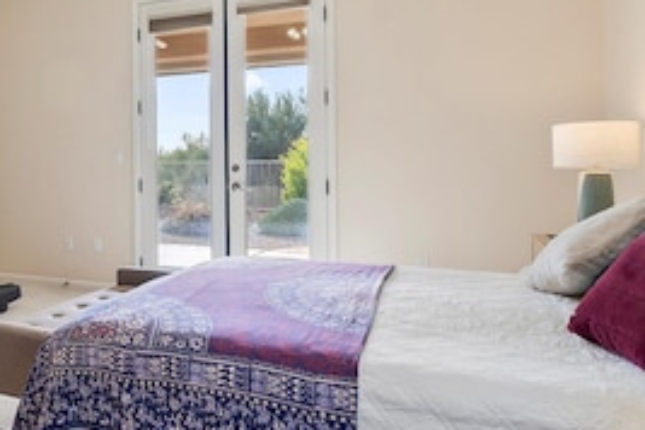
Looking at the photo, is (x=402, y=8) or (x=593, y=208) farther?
(x=402, y=8)

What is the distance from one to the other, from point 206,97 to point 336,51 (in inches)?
41.3

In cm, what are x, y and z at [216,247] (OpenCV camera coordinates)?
(-89, 24, 434)

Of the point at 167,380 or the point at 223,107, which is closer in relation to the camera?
the point at 167,380

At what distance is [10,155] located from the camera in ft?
14.8

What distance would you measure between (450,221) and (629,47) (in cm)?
137

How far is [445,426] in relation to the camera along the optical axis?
136cm

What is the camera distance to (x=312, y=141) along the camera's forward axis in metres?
4.13

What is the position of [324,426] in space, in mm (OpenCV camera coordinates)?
(-25, 488, 1403)

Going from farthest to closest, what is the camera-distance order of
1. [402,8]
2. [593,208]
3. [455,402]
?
[402,8] → [593,208] → [455,402]

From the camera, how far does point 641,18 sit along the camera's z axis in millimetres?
3218

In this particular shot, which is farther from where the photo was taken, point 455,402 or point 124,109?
point 124,109

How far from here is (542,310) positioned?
1.97 metres

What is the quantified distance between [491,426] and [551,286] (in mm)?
938

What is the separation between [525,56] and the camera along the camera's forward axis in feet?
12.7

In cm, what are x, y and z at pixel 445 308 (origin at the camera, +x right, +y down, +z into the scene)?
(34, 28, 195)

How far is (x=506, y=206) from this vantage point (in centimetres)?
400

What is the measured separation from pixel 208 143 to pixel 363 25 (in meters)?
1.43

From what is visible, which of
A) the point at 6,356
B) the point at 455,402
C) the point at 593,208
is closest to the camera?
the point at 455,402

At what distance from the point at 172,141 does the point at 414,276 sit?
2579mm

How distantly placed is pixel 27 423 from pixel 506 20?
11.8ft

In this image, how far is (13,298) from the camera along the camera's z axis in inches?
143

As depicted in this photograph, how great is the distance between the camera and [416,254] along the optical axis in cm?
410
